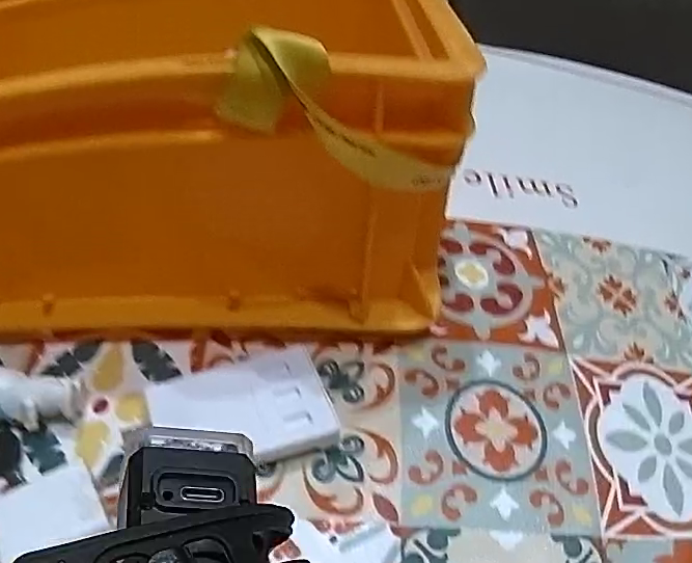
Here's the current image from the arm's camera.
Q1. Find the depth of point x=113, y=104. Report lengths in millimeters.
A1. 219 mm.

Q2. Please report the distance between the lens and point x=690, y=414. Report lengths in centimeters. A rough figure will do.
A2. 31 cm.

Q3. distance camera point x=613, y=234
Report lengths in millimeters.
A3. 405 mm.

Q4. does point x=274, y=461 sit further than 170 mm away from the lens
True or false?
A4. True.

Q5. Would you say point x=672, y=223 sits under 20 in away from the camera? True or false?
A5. True.

